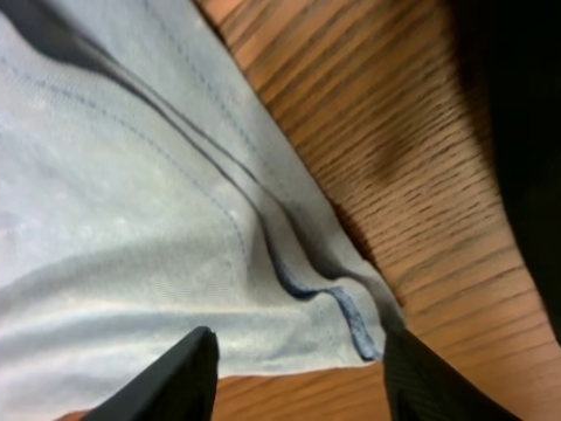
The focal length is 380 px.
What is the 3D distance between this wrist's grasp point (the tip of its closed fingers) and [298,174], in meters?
0.048

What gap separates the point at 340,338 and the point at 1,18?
0.149 meters

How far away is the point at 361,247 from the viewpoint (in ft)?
0.417

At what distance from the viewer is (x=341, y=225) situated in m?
0.123

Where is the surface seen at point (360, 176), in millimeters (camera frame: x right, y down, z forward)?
(24, -10, 110)

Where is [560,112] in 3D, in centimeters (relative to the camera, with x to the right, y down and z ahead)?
(6.6, -2.3, 8.5)

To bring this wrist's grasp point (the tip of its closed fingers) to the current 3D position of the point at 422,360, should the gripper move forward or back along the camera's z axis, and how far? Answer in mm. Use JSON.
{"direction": "back", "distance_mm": 24}

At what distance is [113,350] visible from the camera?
18.8 centimetres

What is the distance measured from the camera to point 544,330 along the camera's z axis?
0.441 ft

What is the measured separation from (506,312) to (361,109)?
0.095 m

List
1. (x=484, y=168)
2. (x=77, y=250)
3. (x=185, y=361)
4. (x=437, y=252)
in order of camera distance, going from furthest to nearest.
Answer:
(x=77, y=250)
(x=437, y=252)
(x=484, y=168)
(x=185, y=361)

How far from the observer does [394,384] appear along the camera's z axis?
84 millimetres

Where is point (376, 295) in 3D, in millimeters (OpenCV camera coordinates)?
(35, 31, 137)

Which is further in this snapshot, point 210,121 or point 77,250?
point 77,250

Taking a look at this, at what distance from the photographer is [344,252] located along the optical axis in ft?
0.420

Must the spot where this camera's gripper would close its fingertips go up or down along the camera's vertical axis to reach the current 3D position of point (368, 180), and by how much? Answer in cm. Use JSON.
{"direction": "up", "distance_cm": 4.3}

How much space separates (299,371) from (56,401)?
16.1cm

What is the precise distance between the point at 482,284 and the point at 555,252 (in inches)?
1.01

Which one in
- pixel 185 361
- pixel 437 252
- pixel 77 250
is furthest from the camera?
pixel 77 250

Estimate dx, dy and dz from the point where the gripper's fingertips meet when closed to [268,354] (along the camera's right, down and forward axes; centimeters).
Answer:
(-1.0, 3.0, 7.4)

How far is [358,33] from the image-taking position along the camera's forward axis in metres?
0.087

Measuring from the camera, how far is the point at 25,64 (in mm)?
105

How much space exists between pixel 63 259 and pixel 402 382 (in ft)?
0.454

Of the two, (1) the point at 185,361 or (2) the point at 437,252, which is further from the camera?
(2) the point at 437,252

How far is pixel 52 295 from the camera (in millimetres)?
172

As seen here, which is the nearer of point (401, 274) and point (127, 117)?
point (127, 117)
